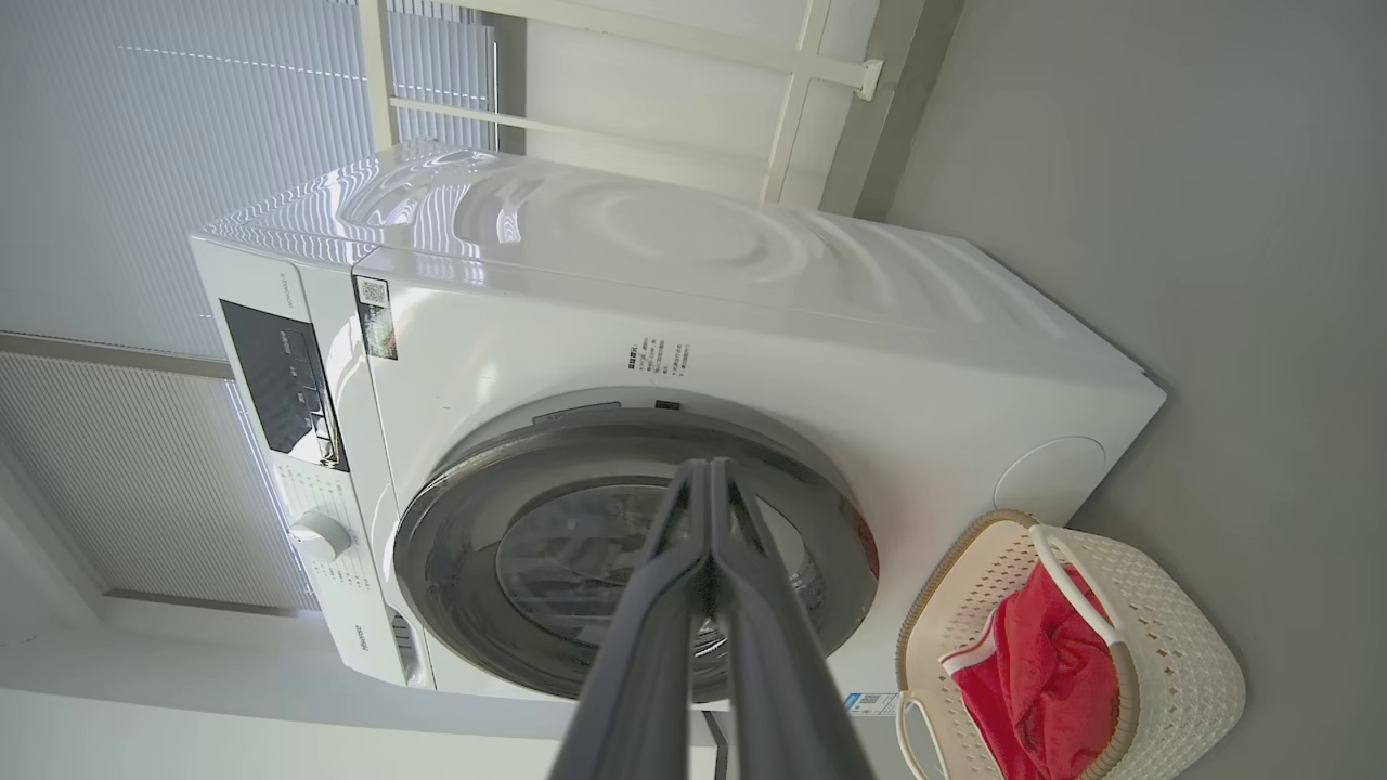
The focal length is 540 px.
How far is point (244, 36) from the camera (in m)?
1.078
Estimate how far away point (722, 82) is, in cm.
111.9
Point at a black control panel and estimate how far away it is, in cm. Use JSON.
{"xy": [283, 374], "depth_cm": 44.7}
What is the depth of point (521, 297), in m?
0.399
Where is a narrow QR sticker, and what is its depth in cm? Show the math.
Position in the image: (374, 314)
Endpoints: (368, 277), (381, 358)
Size in the image = √((381 - 368)² + (358 - 277)²) = 82 px
True size ≈ 6.4 cm
Distance = focal length × true size / size in the image = 540 × 6.4 / 82 = 42.1 cm
